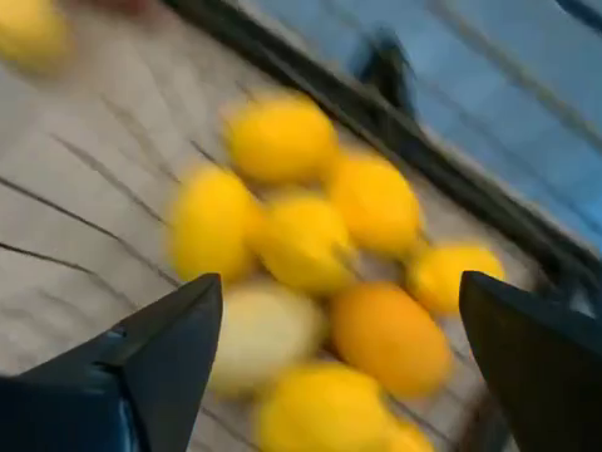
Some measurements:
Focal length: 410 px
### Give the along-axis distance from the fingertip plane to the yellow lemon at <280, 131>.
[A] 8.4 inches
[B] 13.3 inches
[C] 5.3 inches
C

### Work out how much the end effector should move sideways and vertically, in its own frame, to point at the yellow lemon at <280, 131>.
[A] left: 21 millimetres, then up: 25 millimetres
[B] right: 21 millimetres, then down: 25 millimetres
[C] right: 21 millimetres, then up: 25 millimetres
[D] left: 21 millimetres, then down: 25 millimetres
A

